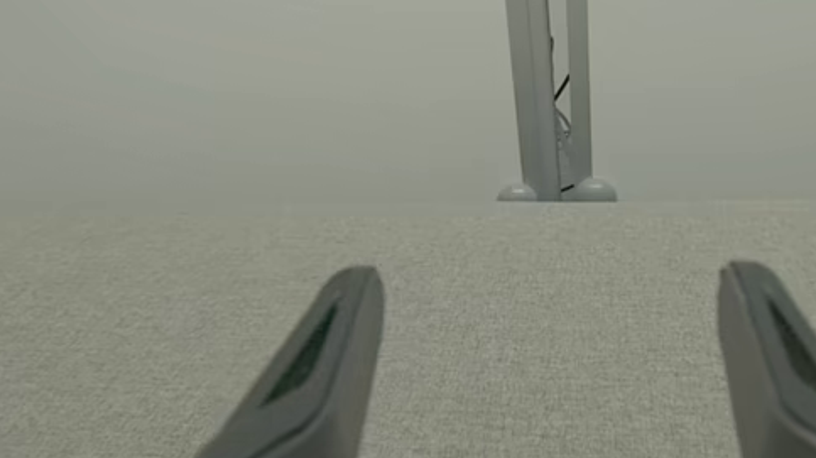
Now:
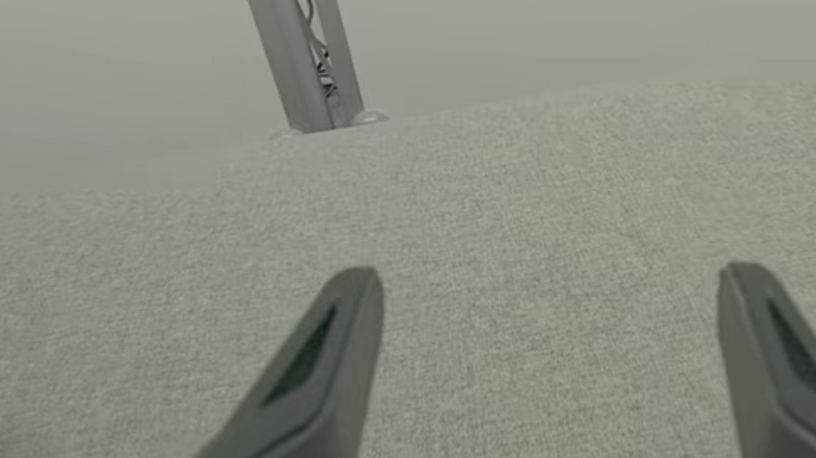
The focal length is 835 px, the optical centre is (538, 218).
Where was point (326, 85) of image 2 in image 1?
[563, 162]
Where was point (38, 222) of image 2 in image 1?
[355, 253]
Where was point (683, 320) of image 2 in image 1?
out of view
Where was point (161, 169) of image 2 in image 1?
[453, 222]
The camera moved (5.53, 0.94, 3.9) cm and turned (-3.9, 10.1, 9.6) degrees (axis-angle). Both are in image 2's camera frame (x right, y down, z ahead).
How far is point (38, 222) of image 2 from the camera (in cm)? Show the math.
In image 1: (355, 253)
Lens distortion: small
With the camera's turn undone = (355, 253) rotated by (3.9, -10.1, -9.6) degrees = (198, 241)
Shift in x = 198 - 38 = 160 px
Pixels from centre = 198 - 538 = -340 px
Depth = (focal length * move right - pixels from centre * move ahead) / shift = (835 * 5.53 - (-340) * 3.9) / 160 = (4617.55 - (-1326)) / 160 = 5943.55 / 160 = 37.1 cm
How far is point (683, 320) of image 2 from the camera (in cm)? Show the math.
In image 1: out of view, so can't triangulate
Depth ≈ 25.8 cm
